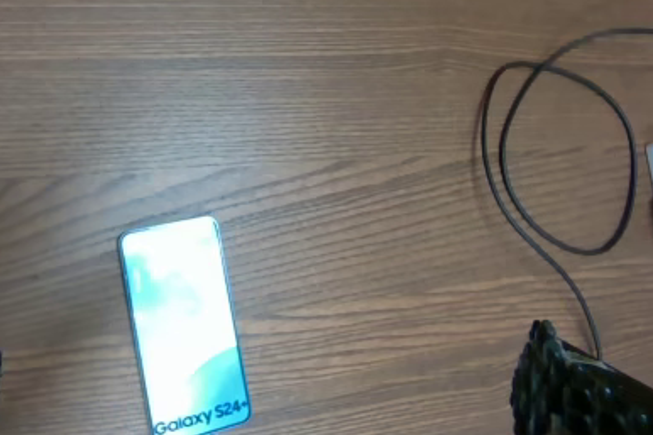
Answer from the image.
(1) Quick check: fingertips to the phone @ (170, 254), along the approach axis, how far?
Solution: ~27.2 cm.
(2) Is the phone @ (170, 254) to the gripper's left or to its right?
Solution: Left.
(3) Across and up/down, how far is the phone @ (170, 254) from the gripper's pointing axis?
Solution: 7.1 cm to the left; 17.1 cm down.
